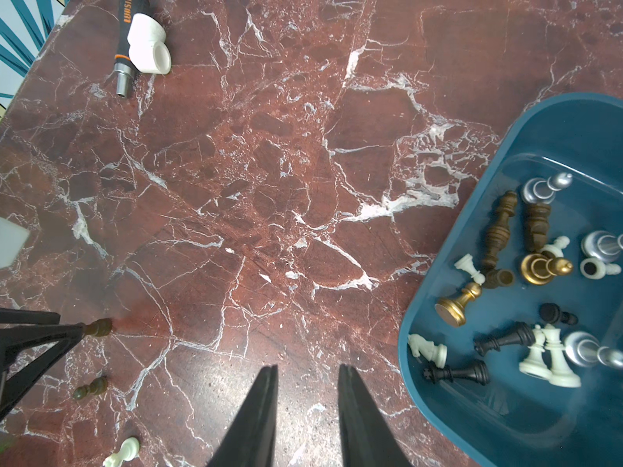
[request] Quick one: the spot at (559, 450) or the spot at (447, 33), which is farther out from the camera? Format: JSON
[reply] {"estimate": "spot at (447, 33)"}
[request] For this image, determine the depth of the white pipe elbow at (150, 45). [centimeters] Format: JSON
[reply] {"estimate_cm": 30.9}
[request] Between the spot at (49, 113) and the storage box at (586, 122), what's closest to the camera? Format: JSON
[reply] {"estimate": "storage box at (586, 122)"}
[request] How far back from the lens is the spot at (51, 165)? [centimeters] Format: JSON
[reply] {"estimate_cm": 34.4}
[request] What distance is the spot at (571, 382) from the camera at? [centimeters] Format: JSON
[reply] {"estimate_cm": 20.4}
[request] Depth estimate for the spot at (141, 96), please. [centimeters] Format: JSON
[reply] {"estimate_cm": 34.0}
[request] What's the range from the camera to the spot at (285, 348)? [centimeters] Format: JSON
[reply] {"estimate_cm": 25.8}
